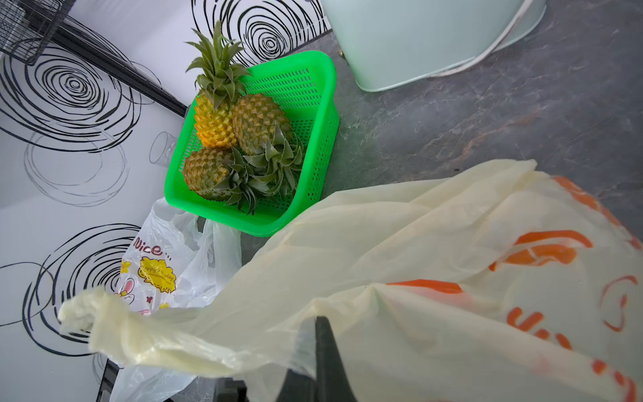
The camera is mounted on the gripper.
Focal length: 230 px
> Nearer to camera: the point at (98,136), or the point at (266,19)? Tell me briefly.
The point at (266,19) is nearer.
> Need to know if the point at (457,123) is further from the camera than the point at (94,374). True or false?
False
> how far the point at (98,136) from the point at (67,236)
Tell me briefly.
Approximately 255 millimetres.
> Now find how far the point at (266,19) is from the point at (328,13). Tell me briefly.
It's about 323 millimetres.
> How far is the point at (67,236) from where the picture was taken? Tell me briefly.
The camera is 557 millimetres from the point at (67,236).
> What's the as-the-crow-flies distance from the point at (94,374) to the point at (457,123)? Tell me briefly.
They're about 956 millimetres apart.
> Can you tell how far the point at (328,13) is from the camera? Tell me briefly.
Approximately 267 millimetres.
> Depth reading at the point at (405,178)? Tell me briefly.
Somewhere near 308 millimetres.
